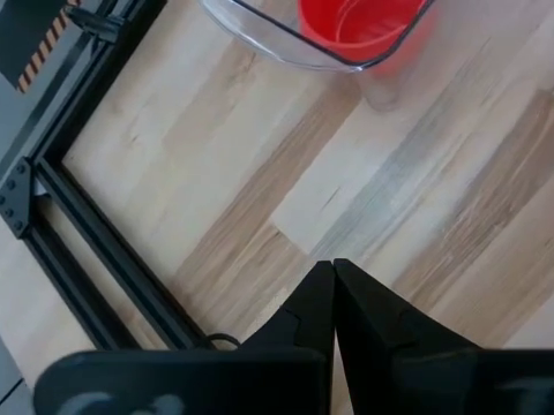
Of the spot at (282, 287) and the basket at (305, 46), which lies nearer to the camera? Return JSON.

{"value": "basket at (305, 46)"}

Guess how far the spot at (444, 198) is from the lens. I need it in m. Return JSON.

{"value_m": 0.24}

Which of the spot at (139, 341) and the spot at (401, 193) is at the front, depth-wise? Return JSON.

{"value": "spot at (401, 193)"}

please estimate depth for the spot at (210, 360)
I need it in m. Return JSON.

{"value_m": 0.04}

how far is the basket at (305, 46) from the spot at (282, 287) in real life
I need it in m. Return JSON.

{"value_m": 0.17}

